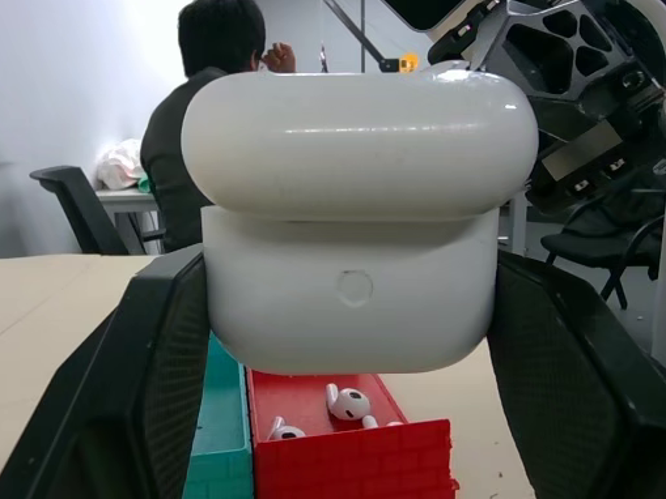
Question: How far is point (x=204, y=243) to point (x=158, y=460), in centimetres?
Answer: approx. 3.8 centimetres

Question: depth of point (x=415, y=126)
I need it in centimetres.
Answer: approx. 7.3 centimetres

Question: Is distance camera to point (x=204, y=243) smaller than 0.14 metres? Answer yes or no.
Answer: yes

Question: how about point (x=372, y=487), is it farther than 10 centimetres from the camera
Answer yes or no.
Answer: yes

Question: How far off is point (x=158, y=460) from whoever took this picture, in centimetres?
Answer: approx. 6.5 centimetres

